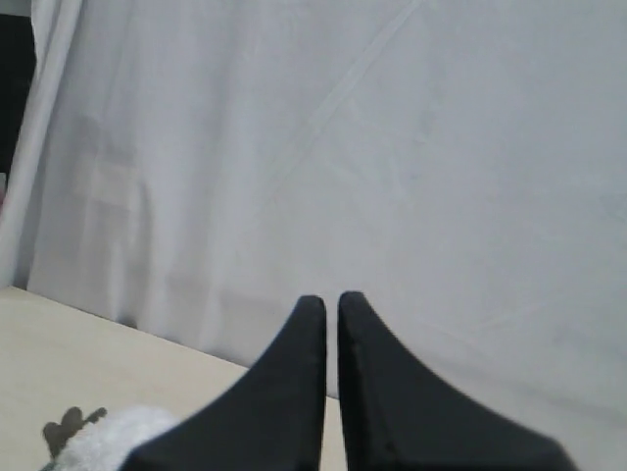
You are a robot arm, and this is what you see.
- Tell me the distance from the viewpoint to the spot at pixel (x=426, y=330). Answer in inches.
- The camera is 30.1 in from the spot at pixel (x=426, y=330).
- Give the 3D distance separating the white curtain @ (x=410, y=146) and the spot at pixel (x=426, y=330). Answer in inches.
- Just about 11.4 in.
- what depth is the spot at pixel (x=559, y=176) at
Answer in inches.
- 27.0 in from the camera.
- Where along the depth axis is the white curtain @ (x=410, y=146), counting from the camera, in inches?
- Approximately 28.7 in.
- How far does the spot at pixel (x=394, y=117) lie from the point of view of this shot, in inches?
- Somewhere near 28.6 in.
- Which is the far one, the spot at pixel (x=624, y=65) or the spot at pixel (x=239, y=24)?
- That's the spot at pixel (x=239, y=24).
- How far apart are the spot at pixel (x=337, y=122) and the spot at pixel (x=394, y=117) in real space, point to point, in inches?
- I get 3.4 in.
